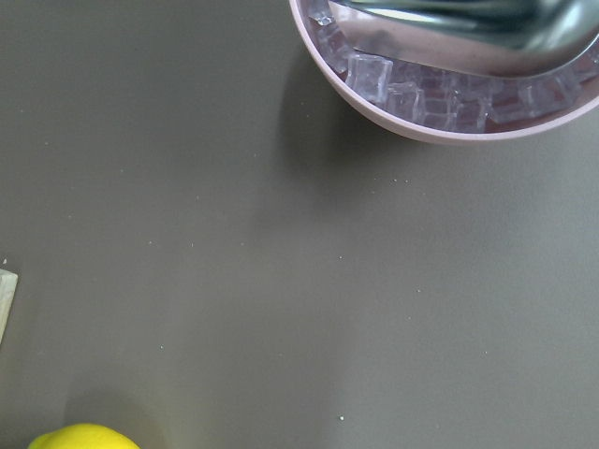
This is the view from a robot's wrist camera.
Give me the depth of the spot at [80, 58]. 34.7 cm
Distance, the spot at [80, 58] to the spot at [212, 436]? 31.0 cm
Could you estimate how far the spot at [486, 74] is from the camera? 24.1 cm
How far from the camera would you say the spot at [393, 203] is? 31.5 cm
Depth reading at the spot at [51, 263]? 33.5 cm
